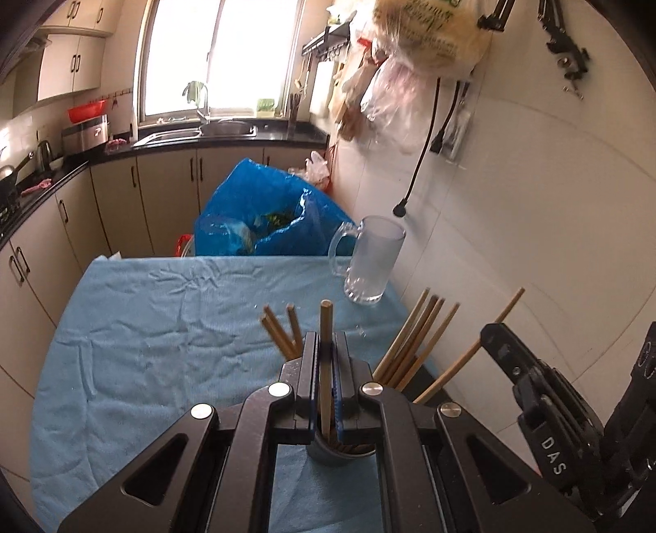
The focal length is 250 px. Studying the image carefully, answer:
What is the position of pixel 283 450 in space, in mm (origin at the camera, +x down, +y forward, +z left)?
(218, 254, 52)

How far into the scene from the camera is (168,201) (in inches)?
47.44

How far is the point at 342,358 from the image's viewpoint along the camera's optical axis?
100 millimetres

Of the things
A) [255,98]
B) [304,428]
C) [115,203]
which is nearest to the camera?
[304,428]

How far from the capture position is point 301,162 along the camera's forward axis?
130.5cm

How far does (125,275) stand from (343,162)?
3.131ft

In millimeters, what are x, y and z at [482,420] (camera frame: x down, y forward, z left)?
(300, 380, -323)

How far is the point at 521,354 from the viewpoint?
0.348 feet

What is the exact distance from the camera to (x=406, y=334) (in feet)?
0.73

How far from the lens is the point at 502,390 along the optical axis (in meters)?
0.35

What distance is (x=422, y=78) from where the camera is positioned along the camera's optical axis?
16.88 inches

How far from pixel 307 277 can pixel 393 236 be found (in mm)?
191

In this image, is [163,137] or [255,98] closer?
[163,137]

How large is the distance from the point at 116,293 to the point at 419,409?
528 mm

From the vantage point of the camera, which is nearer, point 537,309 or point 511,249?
point 537,309

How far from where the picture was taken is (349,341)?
1.323 feet

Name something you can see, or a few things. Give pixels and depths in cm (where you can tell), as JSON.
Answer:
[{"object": "clear glass mug", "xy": [369, 263]}, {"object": "blue plastic bag", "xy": [263, 213], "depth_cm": 75.8}, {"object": "wooden chopstick", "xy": [326, 328], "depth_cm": 12.1}, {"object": "dark grey holder cup", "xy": [328, 453], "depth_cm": 19.6}, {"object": "blue cloth", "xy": [164, 328], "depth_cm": 34.6}]

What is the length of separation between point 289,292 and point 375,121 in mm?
445
